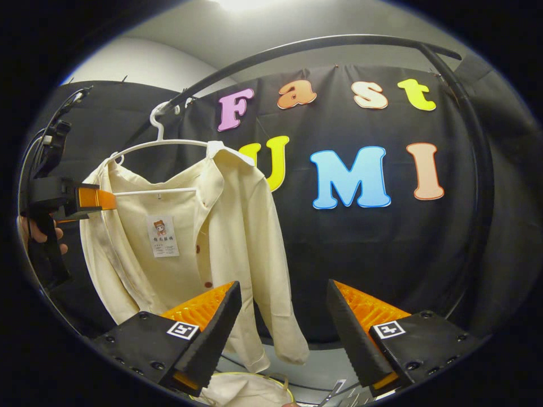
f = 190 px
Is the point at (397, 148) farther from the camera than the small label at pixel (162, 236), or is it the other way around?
point at (397, 148)
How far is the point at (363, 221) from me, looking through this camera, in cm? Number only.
71.8
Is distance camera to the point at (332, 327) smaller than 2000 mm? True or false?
true
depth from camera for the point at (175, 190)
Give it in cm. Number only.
28.9
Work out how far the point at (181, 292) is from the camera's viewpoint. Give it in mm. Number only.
298
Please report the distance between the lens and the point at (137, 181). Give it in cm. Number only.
26.9
